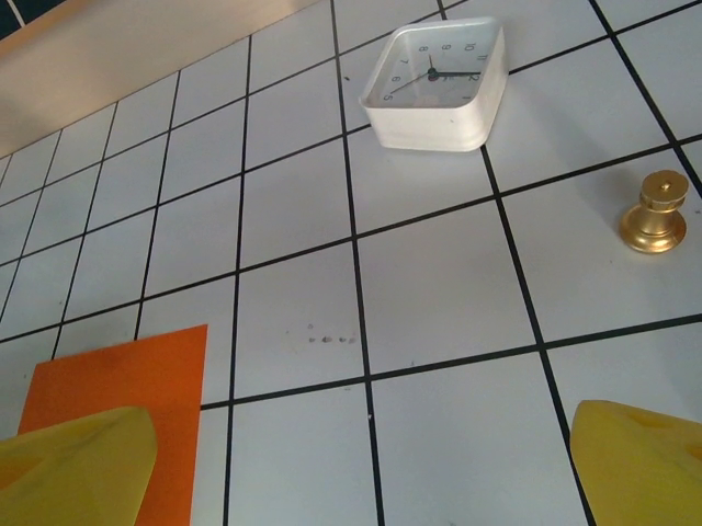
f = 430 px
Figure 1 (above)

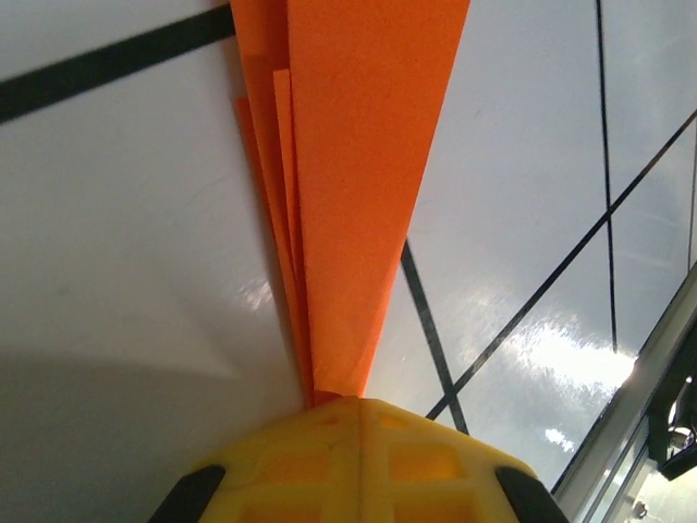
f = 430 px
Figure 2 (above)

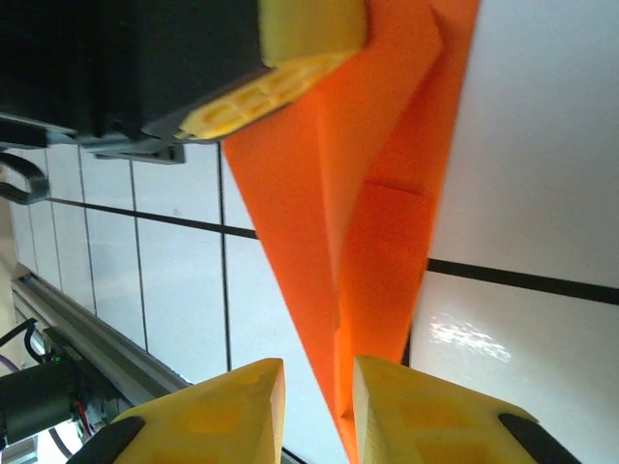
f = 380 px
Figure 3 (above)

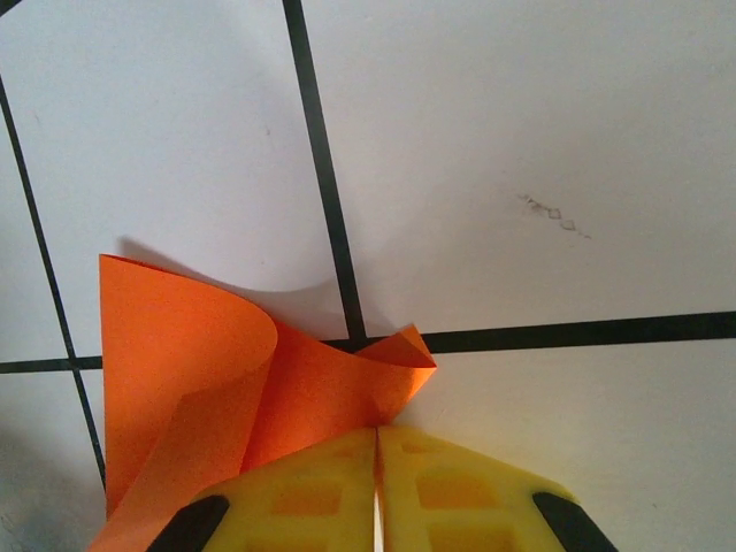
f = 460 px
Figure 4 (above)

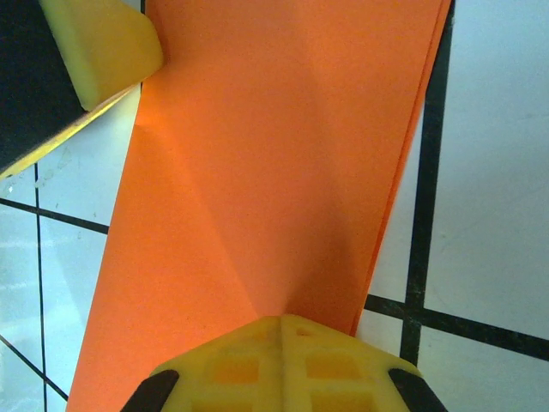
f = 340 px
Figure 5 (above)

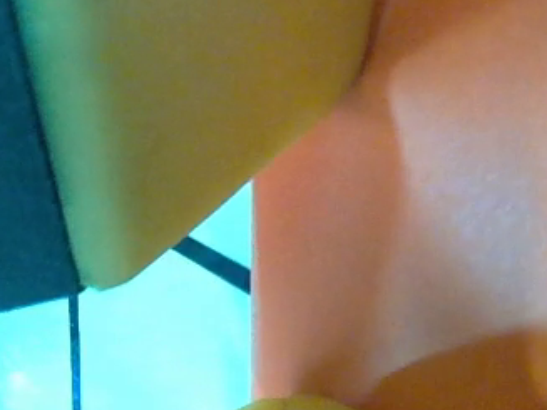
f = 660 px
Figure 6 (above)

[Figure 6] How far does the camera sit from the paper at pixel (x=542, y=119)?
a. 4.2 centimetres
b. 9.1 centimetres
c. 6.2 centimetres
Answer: c. 6.2 centimetres
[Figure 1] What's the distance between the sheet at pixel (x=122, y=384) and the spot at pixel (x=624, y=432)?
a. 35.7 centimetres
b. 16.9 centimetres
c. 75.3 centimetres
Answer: a. 35.7 centimetres
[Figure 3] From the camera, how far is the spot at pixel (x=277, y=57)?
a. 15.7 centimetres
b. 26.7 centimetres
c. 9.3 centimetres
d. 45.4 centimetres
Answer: c. 9.3 centimetres
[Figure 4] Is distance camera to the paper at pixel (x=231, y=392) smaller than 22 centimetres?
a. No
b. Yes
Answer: b. Yes
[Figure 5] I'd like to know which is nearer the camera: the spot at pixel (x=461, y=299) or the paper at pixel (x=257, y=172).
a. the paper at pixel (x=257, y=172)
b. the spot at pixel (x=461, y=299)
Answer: b. the spot at pixel (x=461, y=299)
